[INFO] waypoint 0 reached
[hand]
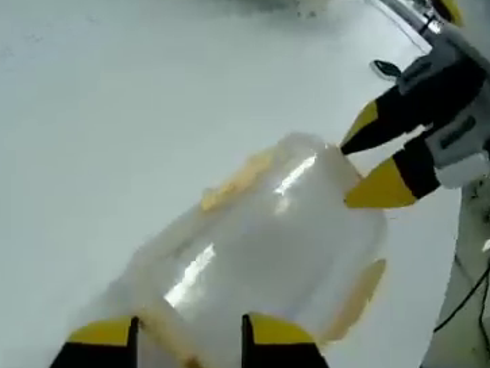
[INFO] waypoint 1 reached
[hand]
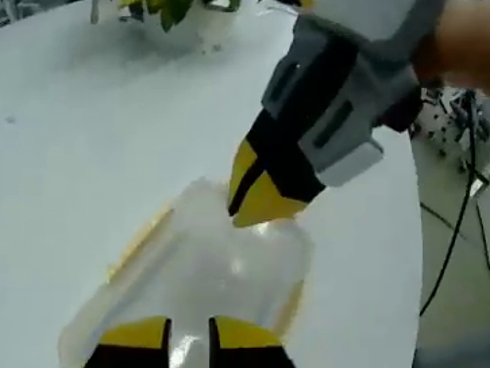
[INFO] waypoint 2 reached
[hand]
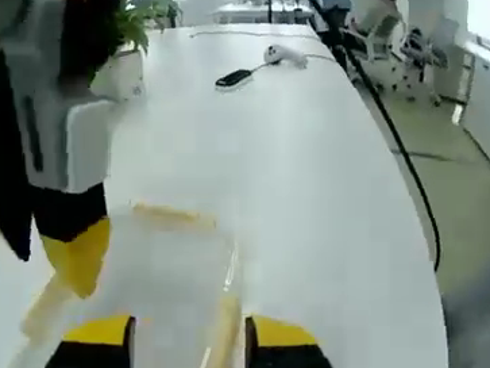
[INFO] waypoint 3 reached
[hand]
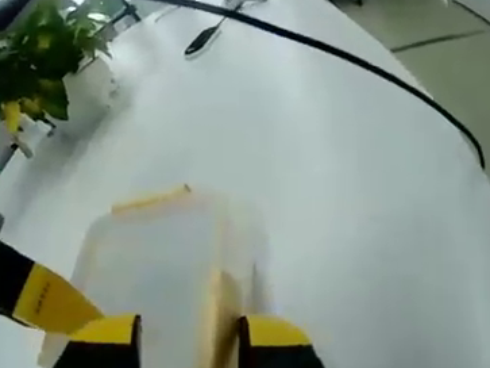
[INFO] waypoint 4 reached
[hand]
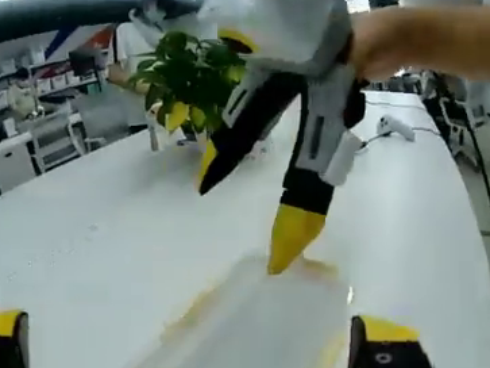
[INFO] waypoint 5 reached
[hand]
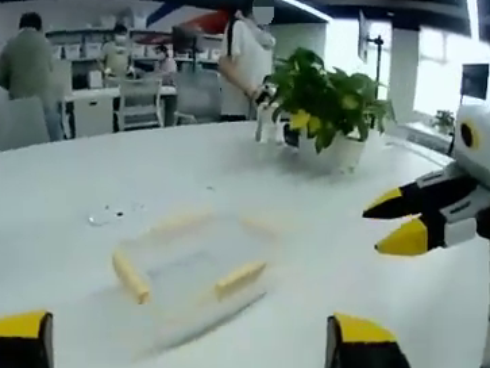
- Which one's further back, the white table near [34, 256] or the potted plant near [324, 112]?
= potted plant
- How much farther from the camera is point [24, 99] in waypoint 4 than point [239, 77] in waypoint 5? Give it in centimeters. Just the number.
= 153.9
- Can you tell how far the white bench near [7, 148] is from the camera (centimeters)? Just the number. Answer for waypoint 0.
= 18.3
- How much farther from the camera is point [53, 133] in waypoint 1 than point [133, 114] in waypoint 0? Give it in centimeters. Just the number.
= 5.7
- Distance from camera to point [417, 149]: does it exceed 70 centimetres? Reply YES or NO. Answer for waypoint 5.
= YES
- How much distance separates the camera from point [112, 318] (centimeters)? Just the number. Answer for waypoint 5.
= 25.5
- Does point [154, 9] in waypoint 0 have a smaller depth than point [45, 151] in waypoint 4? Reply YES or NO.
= YES
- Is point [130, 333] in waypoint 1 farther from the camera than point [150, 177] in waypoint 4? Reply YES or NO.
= NO
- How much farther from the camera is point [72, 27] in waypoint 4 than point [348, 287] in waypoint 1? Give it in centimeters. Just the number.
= 439.9
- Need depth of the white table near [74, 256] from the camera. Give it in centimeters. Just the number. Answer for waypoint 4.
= 38.0
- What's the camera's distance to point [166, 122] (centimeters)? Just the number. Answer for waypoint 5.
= 316.7
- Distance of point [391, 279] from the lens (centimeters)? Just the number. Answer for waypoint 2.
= 22.7
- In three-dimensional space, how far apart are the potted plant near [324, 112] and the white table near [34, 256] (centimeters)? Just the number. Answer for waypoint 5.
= 69.3
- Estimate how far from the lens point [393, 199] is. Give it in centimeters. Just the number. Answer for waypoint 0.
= 14.6
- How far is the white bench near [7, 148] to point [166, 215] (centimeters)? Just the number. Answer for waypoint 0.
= 15.7
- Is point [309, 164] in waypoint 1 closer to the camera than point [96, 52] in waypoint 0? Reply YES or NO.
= YES
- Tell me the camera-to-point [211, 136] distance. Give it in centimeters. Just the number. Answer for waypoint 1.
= 37.7
